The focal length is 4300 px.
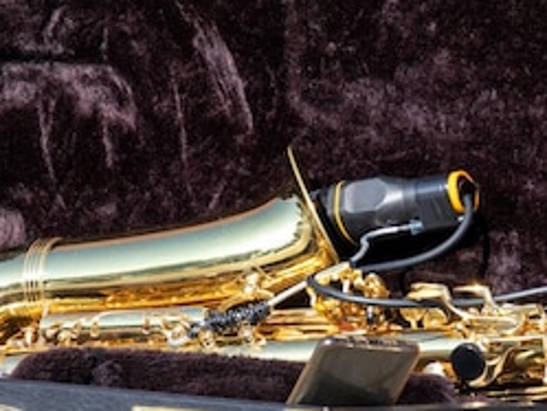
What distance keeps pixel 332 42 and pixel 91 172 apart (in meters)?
0.46

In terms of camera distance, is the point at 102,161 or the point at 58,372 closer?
the point at 58,372

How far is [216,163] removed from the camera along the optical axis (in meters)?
5.67

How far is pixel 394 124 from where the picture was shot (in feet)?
17.9

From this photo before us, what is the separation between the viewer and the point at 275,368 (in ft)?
15.4

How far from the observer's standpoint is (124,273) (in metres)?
5.47

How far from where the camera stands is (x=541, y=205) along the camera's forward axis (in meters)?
5.31

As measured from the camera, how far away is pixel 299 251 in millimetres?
5302

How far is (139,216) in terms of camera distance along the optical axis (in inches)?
226

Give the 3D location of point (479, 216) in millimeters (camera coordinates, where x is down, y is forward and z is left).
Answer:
(14, 5382, -259)

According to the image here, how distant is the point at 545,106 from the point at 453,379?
45 centimetres

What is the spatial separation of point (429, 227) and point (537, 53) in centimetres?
26

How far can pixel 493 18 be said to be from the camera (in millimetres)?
5303

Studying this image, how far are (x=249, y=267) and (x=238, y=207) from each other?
0.24 m

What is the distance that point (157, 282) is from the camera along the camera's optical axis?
5.46m

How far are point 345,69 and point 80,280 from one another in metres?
0.44

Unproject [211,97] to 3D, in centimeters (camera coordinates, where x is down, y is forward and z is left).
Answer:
(-14, 566, 8)

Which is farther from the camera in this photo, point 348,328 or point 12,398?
point 348,328

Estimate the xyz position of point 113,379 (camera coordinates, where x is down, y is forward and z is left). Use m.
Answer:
(0.19, 4.61, 0.17)

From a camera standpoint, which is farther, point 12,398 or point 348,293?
point 348,293

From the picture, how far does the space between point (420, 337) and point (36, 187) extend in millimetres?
911
